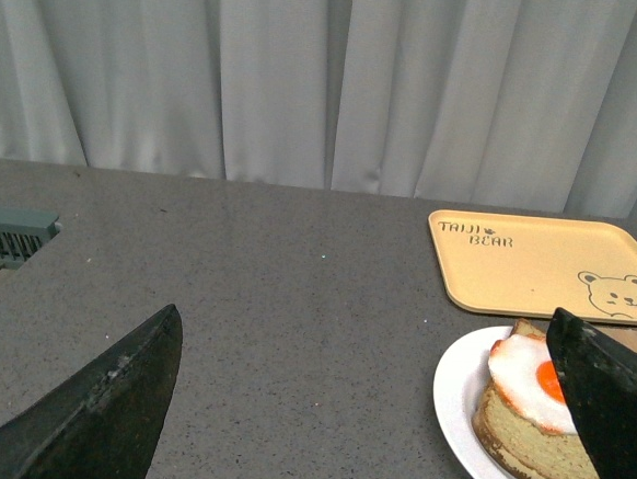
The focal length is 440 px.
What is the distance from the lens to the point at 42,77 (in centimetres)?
69.5

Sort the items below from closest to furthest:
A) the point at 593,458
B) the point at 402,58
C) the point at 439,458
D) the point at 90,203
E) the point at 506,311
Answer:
the point at 593,458
the point at 439,458
the point at 506,311
the point at 402,58
the point at 90,203

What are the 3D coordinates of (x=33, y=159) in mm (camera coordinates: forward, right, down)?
(793, -520, -146)

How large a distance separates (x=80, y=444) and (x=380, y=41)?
62.9cm

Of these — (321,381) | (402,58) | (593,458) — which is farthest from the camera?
(402,58)

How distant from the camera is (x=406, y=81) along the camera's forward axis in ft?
2.080

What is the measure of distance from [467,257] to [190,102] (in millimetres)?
488

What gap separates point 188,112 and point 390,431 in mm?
570

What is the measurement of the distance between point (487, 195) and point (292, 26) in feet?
1.332

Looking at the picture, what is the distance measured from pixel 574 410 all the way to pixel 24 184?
838 millimetres

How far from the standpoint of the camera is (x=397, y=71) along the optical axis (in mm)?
630

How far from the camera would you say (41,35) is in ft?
2.163

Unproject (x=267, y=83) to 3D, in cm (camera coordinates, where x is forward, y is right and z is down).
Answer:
(66.3, -7.7, -23.5)

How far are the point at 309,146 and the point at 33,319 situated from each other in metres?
0.450

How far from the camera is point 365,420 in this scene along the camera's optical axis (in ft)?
1.250

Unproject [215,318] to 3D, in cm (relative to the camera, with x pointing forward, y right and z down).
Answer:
(47.9, -11.3, 8.6)

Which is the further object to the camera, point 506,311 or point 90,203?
point 90,203

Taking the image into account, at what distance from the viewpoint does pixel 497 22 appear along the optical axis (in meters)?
0.569

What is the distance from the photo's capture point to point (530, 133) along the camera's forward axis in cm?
66.0

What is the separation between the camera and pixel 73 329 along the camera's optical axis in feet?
1.493

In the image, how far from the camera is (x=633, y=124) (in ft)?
2.112

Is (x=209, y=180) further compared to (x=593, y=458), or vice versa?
(x=209, y=180)

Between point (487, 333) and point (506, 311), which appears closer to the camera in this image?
point (487, 333)
